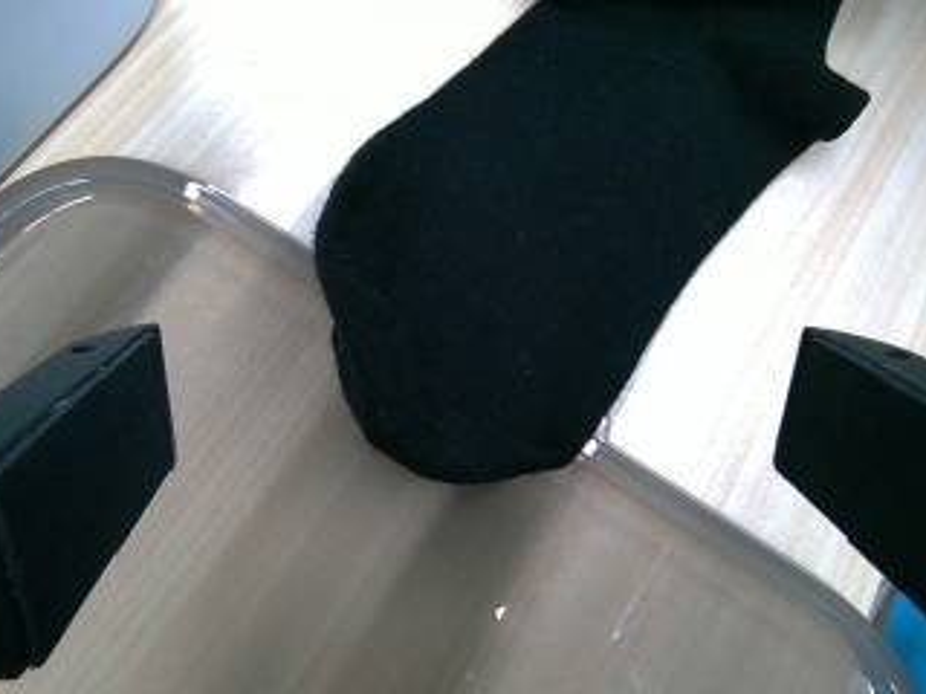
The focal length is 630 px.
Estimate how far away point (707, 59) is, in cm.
18.1
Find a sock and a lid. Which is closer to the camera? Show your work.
Sock: at (528, 215), depth ≈ 15.9 cm
Lid: at (316, 571), depth ≈ 13.0 cm
Depths: 13.0 < 15.9
Closer to the camera: lid
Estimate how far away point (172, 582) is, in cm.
12.5
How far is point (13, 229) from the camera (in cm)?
13.6
